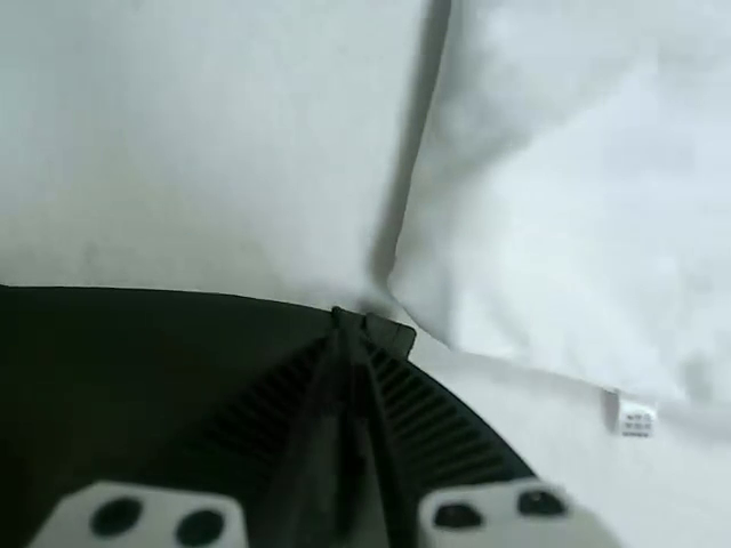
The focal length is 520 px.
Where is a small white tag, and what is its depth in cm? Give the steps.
Pixel: (635, 416)
Edges: (618, 414), (656, 416)
Size in the image = sqrt((656 - 618)^2 + (416 - 414)^2) = 38 px
Real size ≈ 1.3 cm
Depth = focal length * real size / size in the image = 520 * 1.3 / 38 = 17.8 cm
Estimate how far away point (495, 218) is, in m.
0.17
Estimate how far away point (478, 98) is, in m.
0.17
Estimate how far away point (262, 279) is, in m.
0.19
